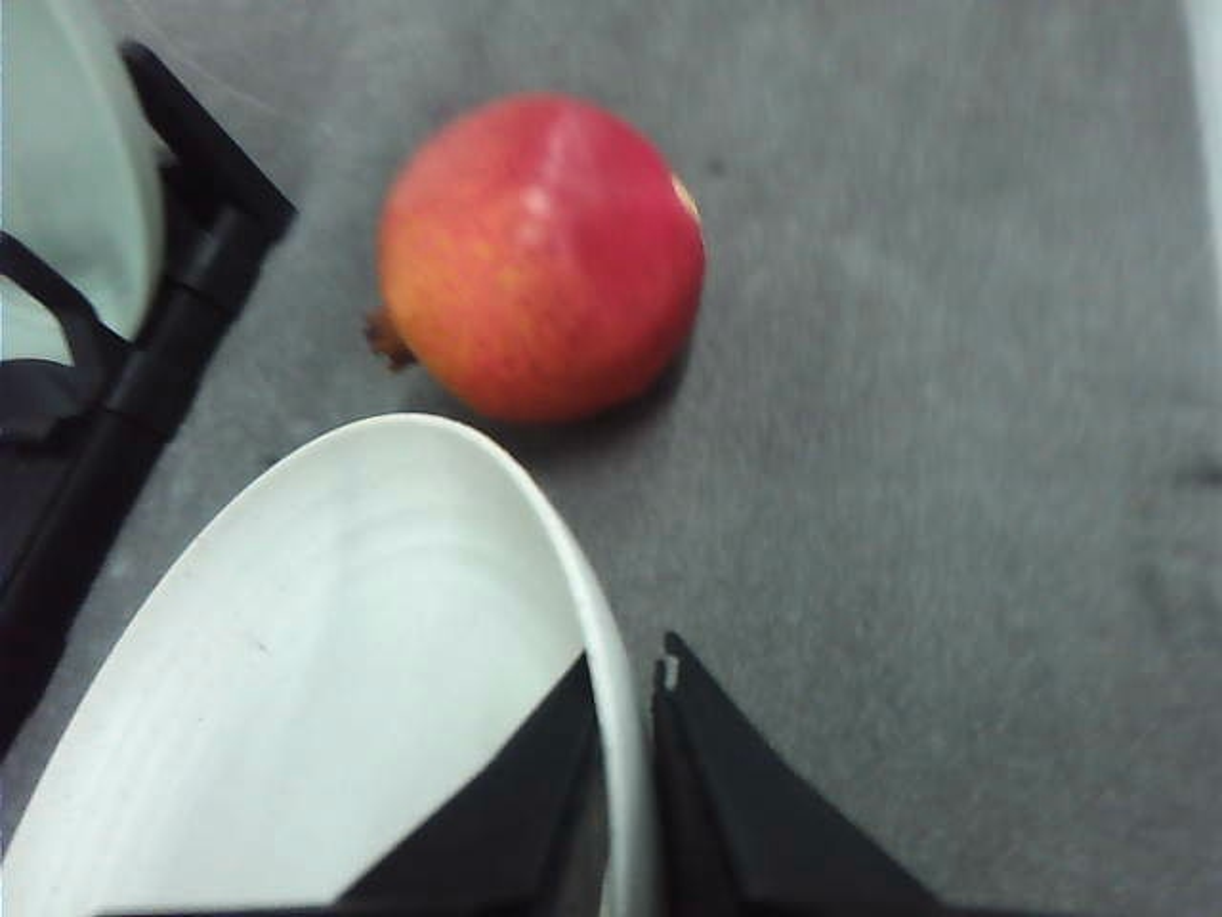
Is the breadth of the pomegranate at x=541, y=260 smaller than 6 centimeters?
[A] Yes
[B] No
B
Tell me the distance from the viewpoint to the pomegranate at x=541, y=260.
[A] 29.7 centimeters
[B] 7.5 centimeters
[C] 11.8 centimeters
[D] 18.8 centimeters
D
